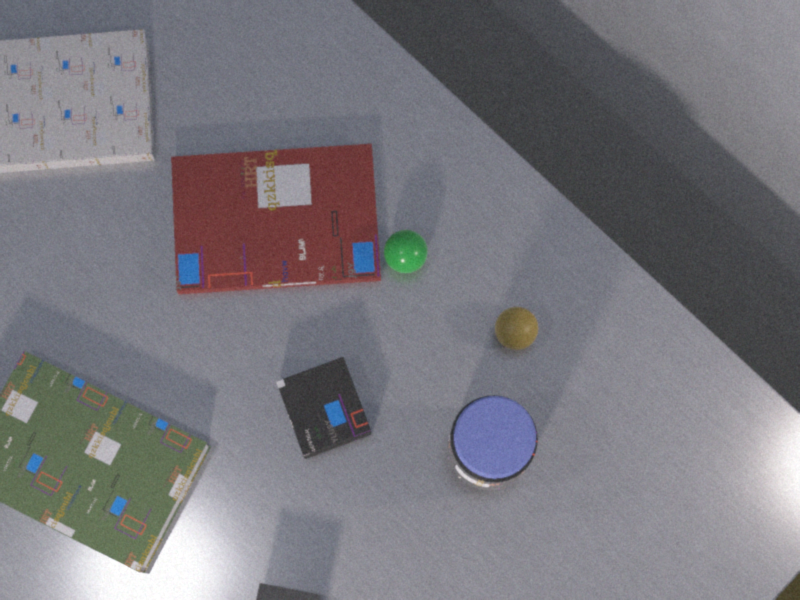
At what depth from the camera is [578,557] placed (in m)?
1.480

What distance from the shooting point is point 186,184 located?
5.050 ft

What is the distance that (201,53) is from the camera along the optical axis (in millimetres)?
1585

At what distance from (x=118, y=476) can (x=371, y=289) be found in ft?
1.016

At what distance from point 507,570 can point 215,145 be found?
1.708 ft

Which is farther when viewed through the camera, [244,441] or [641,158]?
[641,158]

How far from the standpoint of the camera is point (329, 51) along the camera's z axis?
5.204ft

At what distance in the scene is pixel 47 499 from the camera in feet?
4.780

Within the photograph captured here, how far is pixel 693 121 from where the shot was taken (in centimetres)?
166.6

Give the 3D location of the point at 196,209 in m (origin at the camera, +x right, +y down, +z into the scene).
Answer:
(-0.205, -0.091, 1.534)

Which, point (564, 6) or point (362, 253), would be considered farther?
point (564, 6)

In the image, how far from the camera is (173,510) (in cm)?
147.8

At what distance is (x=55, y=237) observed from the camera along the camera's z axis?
5.067 feet

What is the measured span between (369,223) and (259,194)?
115 mm

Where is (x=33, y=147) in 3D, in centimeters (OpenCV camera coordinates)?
(-37.0, -15.4, 153.9)

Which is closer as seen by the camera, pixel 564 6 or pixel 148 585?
pixel 148 585

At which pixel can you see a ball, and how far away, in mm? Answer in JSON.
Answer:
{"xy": [405, 251], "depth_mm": 1498}

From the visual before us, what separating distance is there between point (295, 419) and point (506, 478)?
0.713ft
